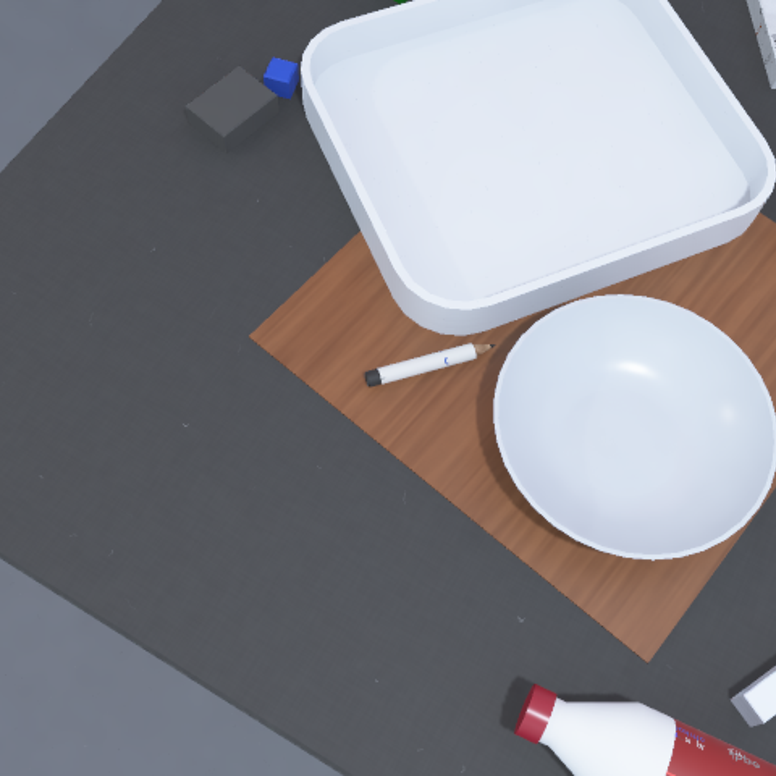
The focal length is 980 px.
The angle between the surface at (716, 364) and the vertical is 38 deg.
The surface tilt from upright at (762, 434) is 31 deg.
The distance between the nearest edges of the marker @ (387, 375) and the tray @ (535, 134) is 10 mm.
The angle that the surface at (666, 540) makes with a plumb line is 40 deg.
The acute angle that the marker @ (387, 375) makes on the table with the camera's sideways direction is 17 deg.
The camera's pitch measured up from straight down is 25 deg.
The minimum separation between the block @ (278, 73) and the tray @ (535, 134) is 7 mm.
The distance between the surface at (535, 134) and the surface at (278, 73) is 203 mm.
